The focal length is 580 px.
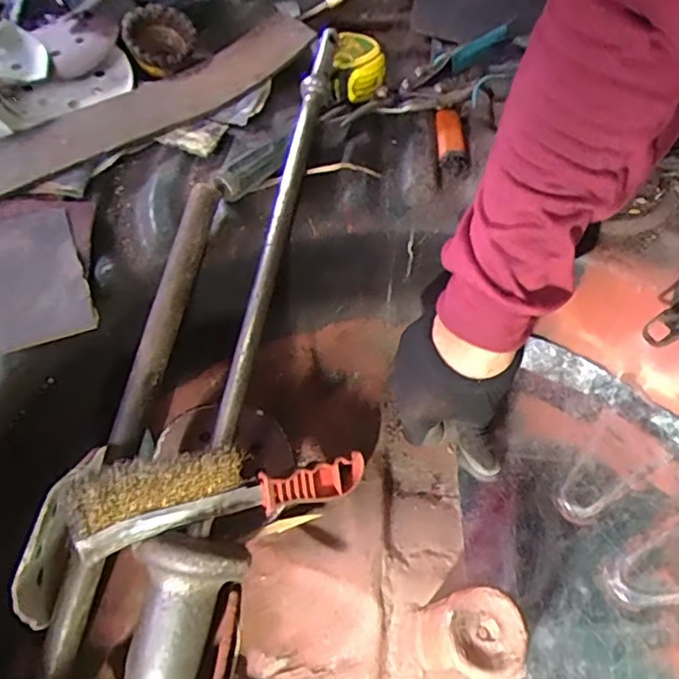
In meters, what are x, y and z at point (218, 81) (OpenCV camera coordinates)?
(-0.114, -0.244, 0.545)

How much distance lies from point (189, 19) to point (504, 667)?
2.026ft

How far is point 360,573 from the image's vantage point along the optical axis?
1.370ft

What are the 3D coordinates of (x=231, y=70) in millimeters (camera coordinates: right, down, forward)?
(-101, -251, 539)

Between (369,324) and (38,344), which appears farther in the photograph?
(369,324)

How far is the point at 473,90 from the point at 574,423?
1.025 ft

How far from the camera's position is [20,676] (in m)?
0.401

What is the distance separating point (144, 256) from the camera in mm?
449

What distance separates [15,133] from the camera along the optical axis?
50.3 centimetres

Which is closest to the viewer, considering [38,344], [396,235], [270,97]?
[38,344]

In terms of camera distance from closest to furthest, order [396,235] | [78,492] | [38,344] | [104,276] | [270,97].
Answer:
[78,492] < [38,344] < [104,276] < [396,235] < [270,97]

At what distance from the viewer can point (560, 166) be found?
353 millimetres

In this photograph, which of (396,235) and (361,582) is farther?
(396,235)

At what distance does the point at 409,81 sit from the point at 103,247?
1.034ft

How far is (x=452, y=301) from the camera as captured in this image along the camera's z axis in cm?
43.0

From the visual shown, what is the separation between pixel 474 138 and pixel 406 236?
0.400 feet

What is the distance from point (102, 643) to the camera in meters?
0.413

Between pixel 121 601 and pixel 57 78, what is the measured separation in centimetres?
47.0

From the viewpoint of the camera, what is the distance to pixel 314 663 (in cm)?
39.8

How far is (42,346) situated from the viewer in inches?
15.30

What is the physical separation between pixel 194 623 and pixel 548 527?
273 mm

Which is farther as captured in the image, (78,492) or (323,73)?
(323,73)

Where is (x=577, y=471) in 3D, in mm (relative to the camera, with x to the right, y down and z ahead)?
(200, 111, 484)
